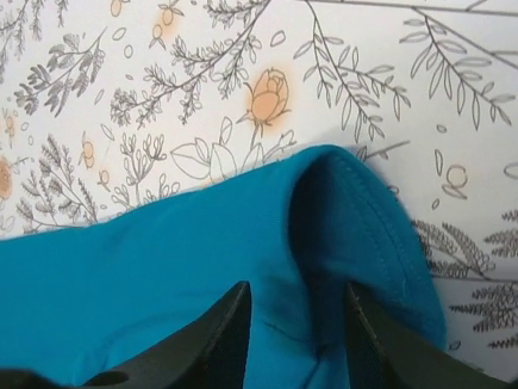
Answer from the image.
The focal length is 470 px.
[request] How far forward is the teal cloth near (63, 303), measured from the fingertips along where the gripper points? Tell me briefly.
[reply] 6.3cm in the pointing direction.
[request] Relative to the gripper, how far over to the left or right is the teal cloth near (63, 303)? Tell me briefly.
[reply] Estimate: 14.0cm left.
